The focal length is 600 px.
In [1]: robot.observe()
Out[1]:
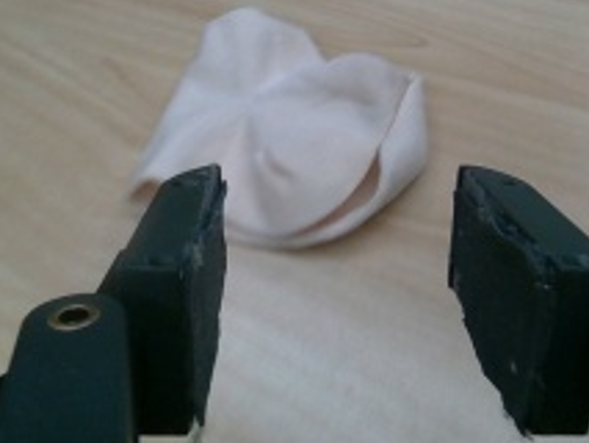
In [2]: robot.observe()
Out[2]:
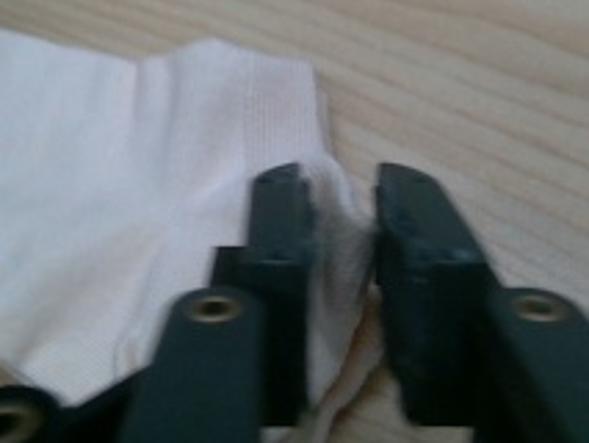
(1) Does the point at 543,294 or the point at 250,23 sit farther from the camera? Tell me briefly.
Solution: Farther: the point at 250,23
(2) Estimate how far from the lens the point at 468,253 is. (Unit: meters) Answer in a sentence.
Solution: I'd estimate 0.076 m.
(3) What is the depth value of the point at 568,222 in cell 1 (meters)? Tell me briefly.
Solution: Roughly 0.080 m.
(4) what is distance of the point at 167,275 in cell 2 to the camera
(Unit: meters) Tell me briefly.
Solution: Looks like 0.110 m.
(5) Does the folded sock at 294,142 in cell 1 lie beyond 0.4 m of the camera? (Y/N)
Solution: N.
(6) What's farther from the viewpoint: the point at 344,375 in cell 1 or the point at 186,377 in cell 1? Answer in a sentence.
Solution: It's the point at 344,375 in cell 1.
